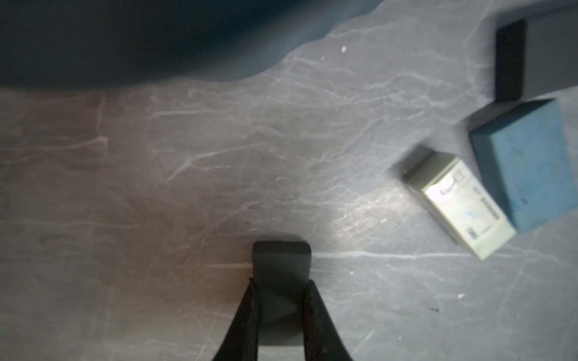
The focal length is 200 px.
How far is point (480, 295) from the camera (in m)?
0.100
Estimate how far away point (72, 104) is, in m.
0.078
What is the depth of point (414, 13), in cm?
7.2
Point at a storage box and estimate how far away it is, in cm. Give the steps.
Position in the image: (444, 184)
Opposite edges: (424, 161), (499, 247)
Size in the image = √((499 − 424)² + (247 − 161)²) = 114 px
Physical size ≈ 4.4 cm
Distance = focal length × physical size ÷ size in the image = 200 × 4.4 ÷ 114 = 7.7 cm
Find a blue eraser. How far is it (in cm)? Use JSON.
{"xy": [518, 144], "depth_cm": 7.4}
